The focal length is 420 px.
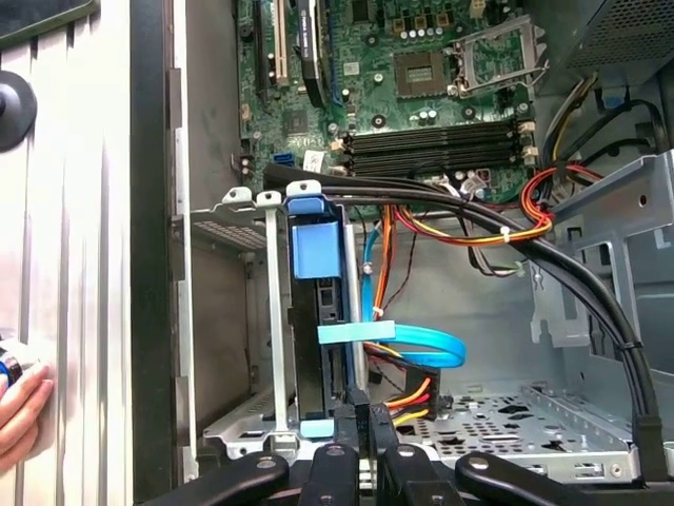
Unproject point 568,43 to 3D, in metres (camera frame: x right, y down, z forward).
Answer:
(0.161, -0.149, 0.287)

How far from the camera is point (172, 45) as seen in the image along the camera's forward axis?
21.2 centimetres

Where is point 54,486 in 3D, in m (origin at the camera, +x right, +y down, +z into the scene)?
(-0.251, 0.203, 0.365)

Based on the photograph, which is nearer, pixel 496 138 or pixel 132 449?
pixel 132 449

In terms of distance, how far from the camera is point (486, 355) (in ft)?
1.114

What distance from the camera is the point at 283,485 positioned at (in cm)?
10.2

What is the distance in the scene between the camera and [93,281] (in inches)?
15.07

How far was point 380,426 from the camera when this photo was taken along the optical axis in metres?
0.138

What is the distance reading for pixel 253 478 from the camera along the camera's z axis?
0.098m

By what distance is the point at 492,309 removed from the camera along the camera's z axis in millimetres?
344

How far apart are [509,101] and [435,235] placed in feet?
0.528

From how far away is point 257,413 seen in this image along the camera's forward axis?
0.239 m

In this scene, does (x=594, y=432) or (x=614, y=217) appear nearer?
(x=594, y=432)

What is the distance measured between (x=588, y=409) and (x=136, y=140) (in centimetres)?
31.5

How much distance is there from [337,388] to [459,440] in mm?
84

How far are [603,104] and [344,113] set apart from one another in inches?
8.54

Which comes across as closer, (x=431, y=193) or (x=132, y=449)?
(x=132, y=449)

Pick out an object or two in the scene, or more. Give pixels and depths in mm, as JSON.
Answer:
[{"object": "disk", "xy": [315, 316], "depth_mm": 203}]
